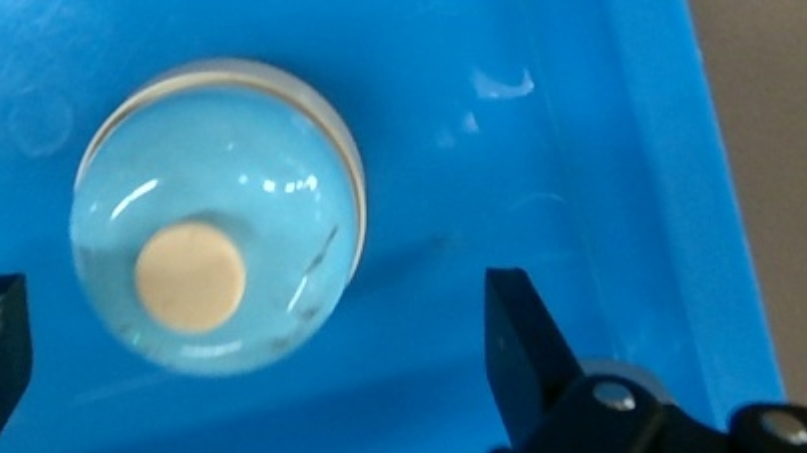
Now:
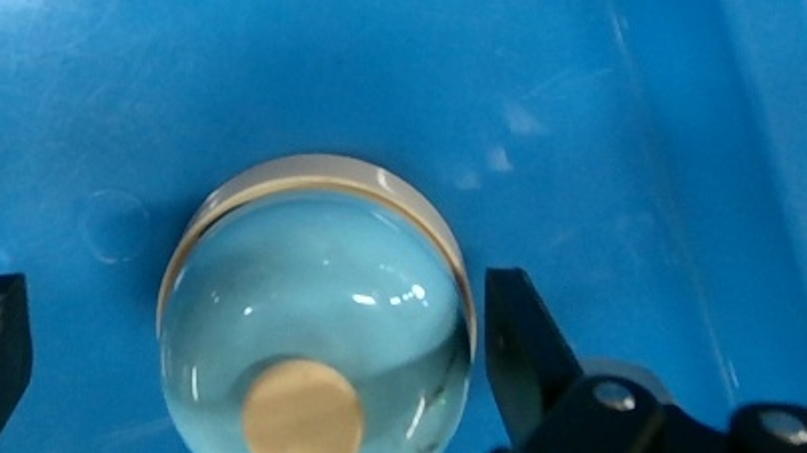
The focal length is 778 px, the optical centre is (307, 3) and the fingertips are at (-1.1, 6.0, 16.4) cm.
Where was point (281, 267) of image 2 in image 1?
[186, 148]
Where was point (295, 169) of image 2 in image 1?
[214, 67]
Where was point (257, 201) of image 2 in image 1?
[173, 92]
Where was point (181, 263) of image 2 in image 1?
[97, 145]
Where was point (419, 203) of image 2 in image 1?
[336, 124]
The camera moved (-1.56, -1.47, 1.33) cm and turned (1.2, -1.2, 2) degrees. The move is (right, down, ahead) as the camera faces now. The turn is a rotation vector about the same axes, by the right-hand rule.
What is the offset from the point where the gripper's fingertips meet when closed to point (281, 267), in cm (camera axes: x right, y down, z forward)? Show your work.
In image 1: (186, 148)
Lens distortion: small
Without the rotation = (186, 148) rotated by (-1.2, 1.2, -2) degrees = (208, 168)
Disparity in y = 168 − 267 = -99 px
Pixels from centre = 168 − 3 = 165 px
Depth = (focal length × move down − pixels from centre × move ahead) ÷ disparity = (778 × (-1.47) − 165 × 1.33) ÷ (-99) = (-1143.66 − 219.45) ÷ (-99) = -1363.11 ÷ (-99) = 13.8 cm
Right of the camera = (x − centre x) × depth ÷ focal length = (281 − 307) × 13.8 ÷ 778 = -0.5 cm
Down from the camera = (y − centre y) × depth ÷ focal length = (267 − 3) × 13.8 ÷ 778 = 4.7 cm
Offset = (right, down, depth) − fingertips = (-0.5, 4.7, 13.8) − (-1.1, 6.0, 16.4) = (0.6, -1.3, -2.6) cm
Would closing now pinch that exact spot? maybe
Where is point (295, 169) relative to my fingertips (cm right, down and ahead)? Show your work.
In image 1: (214, 67)
Lens distortion: small
Without the rotation = (214, 67) rotated by (-1.2, 1.2, -2) degrees = (233, 86)
Disparity in y = 86 − 169 = -83 px
Pixels from centre = 86 − 3 = 83 px
Depth = (focal length × move down − pixels from centre × move ahead) ÷ disparity = (778 × (-1.47) − 83 × 1.33) ÷ (-83) = (-1143.66 − 110.39) ÷ (-83) = -1254.05 ÷ (-83) = 15.1 cm
Right of the camera = (x − centre x) × depth ÷ focal length = (295 − 307) × 15.1 ÷ 778 = -0.2 cm
Down from the camera = (y − centre y) × depth ÷ focal length = (169 − 3) × 15.1 ÷ 778 = 3.2 cm
Offset = (right, down, depth) − fingertips = (-0.2, 3.2, 15.1) − (-1.1, 6.0, 16.4) = (0.9, -2.8, -1.3) cm
Would closing now pinch that exact spot? no
